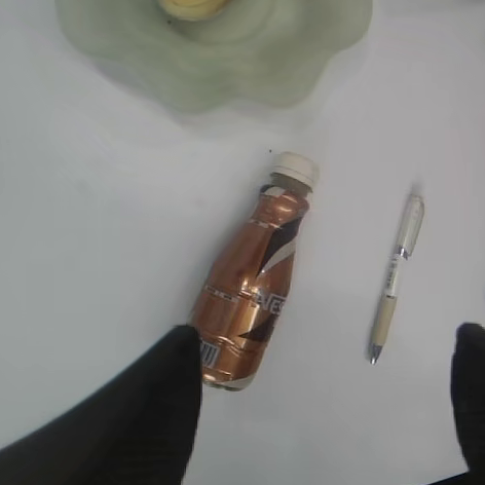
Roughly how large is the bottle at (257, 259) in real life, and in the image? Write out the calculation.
Actual size ~ 16.3 cm
Endpoints: (207, 384), (299, 156)
Size in pixels = sqrt((299 - 207)**2 + (384 - 156)**2) = 246 px
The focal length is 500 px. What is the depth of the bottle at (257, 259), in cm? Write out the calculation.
Depth = focal length * actual size / size in pixels = 500 * 16.3 / 246 = 33.1 cm
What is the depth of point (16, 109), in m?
0.351
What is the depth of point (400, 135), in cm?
41.1
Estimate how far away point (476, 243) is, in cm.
42.6
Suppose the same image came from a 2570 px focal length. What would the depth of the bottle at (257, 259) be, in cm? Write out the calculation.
Depth = focal length * actual size / size in pixels = 2570 * 16.3 / 246 = 170.3 cm
